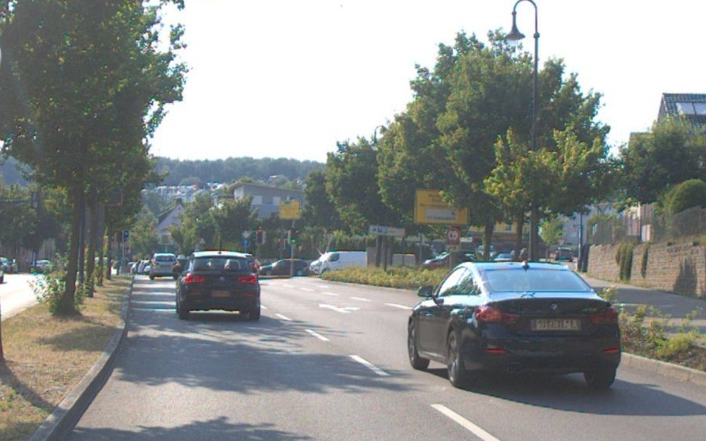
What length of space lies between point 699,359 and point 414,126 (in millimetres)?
31577

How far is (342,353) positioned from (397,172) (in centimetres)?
2822

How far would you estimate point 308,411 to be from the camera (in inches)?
481

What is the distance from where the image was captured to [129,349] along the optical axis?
19.1 m

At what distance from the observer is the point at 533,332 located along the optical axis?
44.3ft

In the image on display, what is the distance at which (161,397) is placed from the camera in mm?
13153

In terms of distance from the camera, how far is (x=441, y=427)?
36.6 ft

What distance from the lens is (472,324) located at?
13.6m

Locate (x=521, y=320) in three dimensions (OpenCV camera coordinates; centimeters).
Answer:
(176, 100, 1342)

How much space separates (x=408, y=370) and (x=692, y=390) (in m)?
3.69

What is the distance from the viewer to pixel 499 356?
1338 cm

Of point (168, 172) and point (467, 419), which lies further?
point (168, 172)

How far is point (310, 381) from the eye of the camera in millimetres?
14946

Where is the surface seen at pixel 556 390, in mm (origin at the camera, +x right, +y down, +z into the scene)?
(2247, 1803, 14264)

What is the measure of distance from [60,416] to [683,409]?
6023 mm

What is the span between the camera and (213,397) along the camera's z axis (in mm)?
13153

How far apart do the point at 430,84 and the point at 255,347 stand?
92.8 feet

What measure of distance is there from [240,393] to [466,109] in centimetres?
2354

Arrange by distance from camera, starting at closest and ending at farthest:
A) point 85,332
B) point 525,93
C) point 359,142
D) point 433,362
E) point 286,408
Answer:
point 286,408 → point 433,362 → point 85,332 → point 525,93 → point 359,142

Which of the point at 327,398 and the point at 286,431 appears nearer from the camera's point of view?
the point at 286,431

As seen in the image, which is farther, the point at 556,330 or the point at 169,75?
the point at 169,75

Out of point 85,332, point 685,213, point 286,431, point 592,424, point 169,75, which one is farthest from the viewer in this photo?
point 685,213

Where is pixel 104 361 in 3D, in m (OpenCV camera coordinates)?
(-3.04, 1.65, 15.52)
